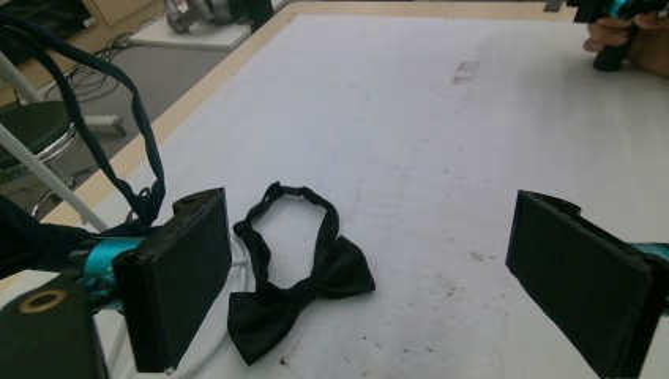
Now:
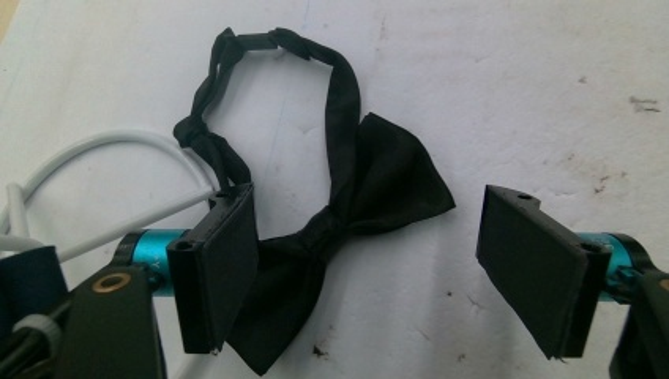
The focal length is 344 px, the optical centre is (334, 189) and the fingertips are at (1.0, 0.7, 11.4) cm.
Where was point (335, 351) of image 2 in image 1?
[293, 363]
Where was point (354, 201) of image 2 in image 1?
[321, 276]
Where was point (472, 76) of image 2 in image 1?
[398, 228]
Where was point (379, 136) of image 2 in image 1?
[342, 246]
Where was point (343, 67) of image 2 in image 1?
[332, 211]
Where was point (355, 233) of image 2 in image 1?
[320, 294]
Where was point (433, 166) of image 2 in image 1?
[367, 267]
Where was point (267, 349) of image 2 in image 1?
[254, 349]
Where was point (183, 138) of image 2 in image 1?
[238, 230]
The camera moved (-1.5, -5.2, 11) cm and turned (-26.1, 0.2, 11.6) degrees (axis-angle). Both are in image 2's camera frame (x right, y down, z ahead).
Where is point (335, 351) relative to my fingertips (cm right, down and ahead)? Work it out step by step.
Same point in image 1: (293, 363)
Lens distortion: small
Corrected for the turn = (293, 363) rotated by (26.1, -0.2, -11.6) degrees = (313, 198)
Parallax in y = 198 - 351 = -153 px
Pixels from centre = 198 - 189 = 9 px
Depth = (focal length × move down - pixels from centre × move ahead) / parallax = (344 × (-5.2) - 9 × 11) / (-153) = (-1788.8 - 99) / (-153) = -1887.8 / (-153) = 12.3 cm
Right of the camera = (x - centre x) × depth / focal length = (335 - 334) × 12.3 / 344 = 0.0 cm
Down from the camera = (y - centre y) × depth / focal length = (351 - 189) × 12.3 / 344 = 5.8 cm
From the fingertips = (right, down, depth) - fingertips = (0.0, 5.8, 12.3) - (1.0, 0.7, 11.4) = (-1.0, 5.1, 0.9) cm
If I closed now, would that point be between the fingertips? no
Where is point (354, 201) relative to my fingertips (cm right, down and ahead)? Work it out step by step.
Same point in image 1: (321, 276)
Lens distortion: small
Corrected for the turn = (321, 276) rotated by (26.1, -0.2, -11.6) degrees = (322, 119)
Parallax in y = 119 - 201 = -82 px
Pixels from centre = 119 - 189 = -70 px
Depth = (focal length × move down - pixels from centre × move ahead) / parallax = (344 × (-5.2) - (-70) × 11) / (-82) = (-1788.8 - (-770)) / (-82) = -1018.8 / (-82) = 12.4 cm
Right of the camera = (x - centre x) × depth / focal length = (354 - 334) × 12.4 / 344 = 0.7 cm
Down from the camera = (y - centre y) × depth / focal length = (201 - 189) × 12.4 / 344 = 0.4 cm
From the fingertips = (right, down, depth) - fingertips = (0.7, 0.4, 12.4) - (1.0, 0.7, 11.4) = (-0.3, -0.3, 1.0) cm
If I closed now, would that point be between the fingertips? maybe
